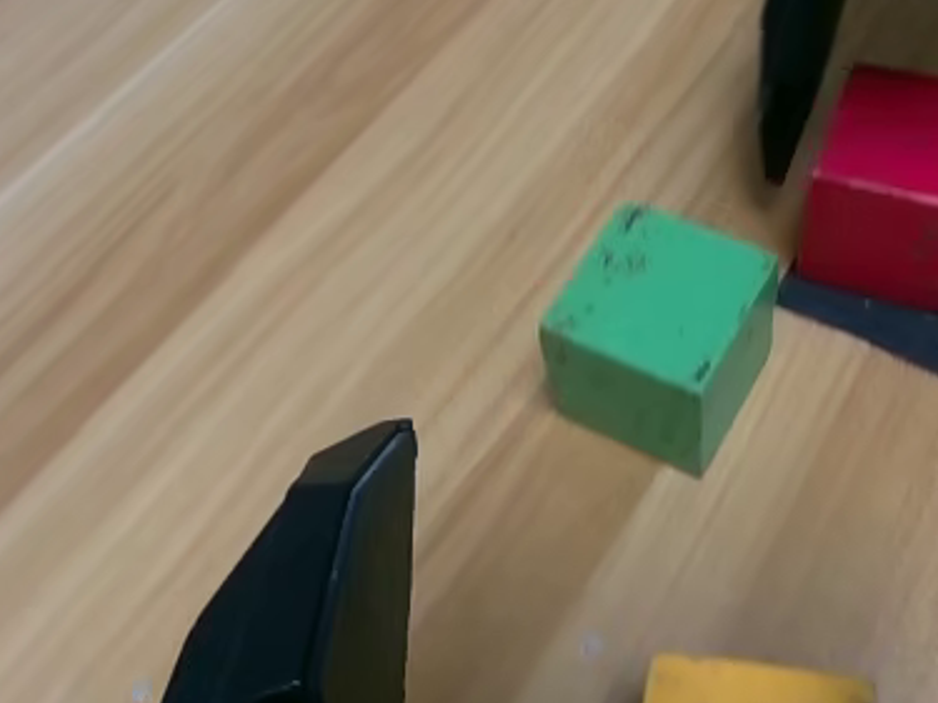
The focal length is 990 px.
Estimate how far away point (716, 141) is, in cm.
29.2
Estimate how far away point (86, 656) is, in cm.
22.3
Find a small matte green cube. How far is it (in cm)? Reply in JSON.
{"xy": [659, 328], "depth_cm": 20.8}
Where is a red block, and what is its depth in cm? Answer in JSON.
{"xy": [909, 163], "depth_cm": 23.0}
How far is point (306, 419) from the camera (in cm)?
25.1
